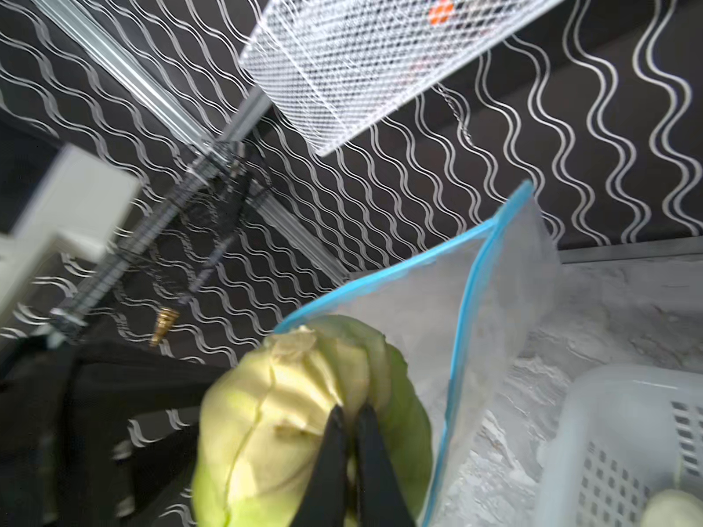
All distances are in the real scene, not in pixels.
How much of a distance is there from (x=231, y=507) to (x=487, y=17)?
0.759 ft

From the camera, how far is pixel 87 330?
471mm

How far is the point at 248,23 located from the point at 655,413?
1.818ft

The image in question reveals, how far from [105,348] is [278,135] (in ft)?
1.572

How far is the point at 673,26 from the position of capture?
0.226 m

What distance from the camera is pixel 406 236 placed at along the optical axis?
1.892ft

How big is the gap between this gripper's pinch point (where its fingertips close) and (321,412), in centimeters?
1.0

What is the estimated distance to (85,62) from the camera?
1.643ft

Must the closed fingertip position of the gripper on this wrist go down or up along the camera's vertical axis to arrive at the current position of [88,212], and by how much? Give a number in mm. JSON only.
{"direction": "up", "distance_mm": 63}

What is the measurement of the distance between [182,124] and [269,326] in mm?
429

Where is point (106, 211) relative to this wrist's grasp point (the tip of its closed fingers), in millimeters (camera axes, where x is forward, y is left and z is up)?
(0, 79, 64)

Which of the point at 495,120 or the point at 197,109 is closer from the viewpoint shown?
the point at 495,120

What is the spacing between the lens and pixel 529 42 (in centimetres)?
27.3

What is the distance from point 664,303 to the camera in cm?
29.3

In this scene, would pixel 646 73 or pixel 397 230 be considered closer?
pixel 646 73

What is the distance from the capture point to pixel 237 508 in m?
0.085

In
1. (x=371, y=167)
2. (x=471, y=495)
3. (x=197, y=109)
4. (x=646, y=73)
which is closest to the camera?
(x=646, y=73)

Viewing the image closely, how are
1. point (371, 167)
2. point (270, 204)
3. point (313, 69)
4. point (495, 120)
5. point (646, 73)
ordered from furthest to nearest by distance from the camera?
point (270, 204)
point (371, 167)
point (495, 120)
point (646, 73)
point (313, 69)

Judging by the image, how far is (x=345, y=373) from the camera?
9.8 cm

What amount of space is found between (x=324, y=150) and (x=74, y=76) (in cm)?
52.0

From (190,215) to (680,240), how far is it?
735 millimetres

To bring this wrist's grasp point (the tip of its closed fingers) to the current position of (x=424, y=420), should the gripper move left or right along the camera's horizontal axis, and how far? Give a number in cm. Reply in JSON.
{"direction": "right", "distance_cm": 2.6}

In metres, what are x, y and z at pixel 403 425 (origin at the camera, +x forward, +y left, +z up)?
(0.095, -0.016, -0.048)

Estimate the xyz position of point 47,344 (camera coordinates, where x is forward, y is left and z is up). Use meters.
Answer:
(0.129, 0.132, -0.033)

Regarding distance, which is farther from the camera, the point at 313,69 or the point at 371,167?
the point at 371,167

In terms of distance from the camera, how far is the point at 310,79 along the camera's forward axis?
23.5 cm

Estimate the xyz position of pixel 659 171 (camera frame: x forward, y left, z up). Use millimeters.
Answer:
(301, -317, 89)
